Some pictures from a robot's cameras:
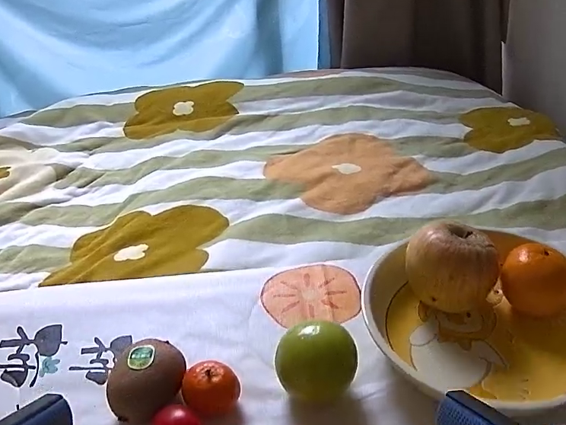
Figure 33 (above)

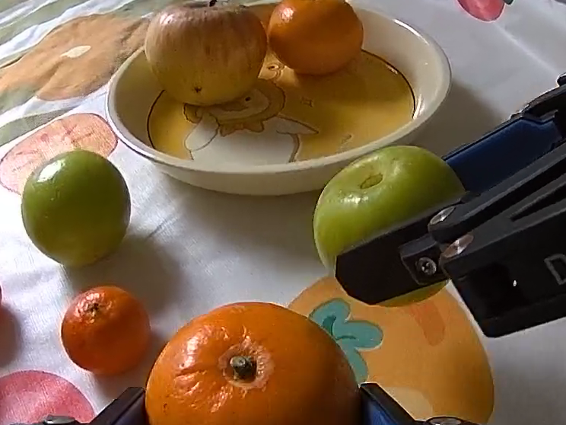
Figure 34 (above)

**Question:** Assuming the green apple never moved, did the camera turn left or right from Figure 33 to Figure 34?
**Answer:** right

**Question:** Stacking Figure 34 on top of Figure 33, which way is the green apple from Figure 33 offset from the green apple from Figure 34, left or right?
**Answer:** right

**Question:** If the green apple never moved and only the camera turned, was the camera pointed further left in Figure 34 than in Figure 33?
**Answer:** no

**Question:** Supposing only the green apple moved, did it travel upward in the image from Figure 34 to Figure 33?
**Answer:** no

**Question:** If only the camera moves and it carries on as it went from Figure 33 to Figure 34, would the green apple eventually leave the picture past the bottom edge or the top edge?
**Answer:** the top edge

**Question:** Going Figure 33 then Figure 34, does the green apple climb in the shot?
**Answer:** yes

